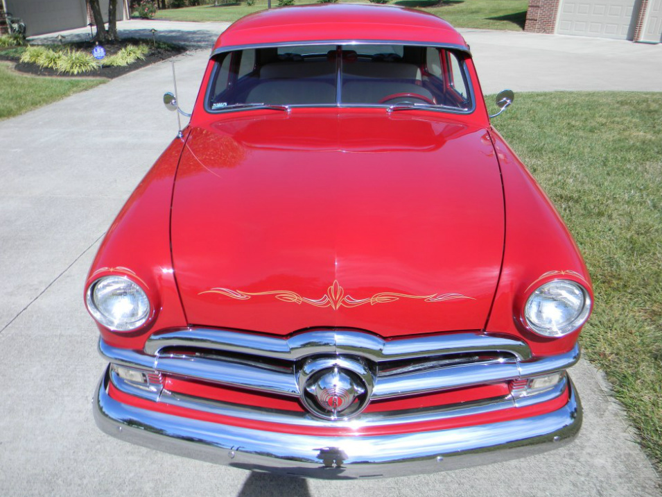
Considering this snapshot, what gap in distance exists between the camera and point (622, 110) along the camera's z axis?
8510mm

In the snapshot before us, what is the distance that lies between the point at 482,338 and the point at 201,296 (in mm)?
945

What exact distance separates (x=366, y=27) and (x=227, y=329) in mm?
2138

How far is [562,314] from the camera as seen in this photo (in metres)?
1.92

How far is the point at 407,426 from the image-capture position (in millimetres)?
1915

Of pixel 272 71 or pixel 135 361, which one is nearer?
pixel 135 361

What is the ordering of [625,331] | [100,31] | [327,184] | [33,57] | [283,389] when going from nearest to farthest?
1. [283,389]
2. [327,184]
3. [625,331]
4. [33,57]
5. [100,31]

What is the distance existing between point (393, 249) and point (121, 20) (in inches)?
1061

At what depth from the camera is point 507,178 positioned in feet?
7.86

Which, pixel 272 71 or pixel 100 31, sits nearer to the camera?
pixel 272 71

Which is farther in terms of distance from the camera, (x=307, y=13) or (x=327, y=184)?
(x=307, y=13)

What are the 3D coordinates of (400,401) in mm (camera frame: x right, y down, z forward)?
(242, 533, 1983)

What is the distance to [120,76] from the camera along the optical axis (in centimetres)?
1144

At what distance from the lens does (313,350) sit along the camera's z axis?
1823mm

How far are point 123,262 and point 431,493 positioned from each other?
1.51 meters

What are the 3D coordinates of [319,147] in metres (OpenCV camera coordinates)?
(-0.05, -0.46, 2.59)

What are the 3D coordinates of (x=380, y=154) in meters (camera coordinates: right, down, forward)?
(0.22, -0.42, 2.54)

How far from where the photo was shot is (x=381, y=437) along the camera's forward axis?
1.89 m

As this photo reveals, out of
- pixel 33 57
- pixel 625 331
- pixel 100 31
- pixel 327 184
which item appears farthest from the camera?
pixel 100 31

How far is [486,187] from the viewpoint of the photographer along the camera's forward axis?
230 cm

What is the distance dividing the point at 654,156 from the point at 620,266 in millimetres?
3168

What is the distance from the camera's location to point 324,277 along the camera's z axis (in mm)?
1863

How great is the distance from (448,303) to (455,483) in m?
0.93
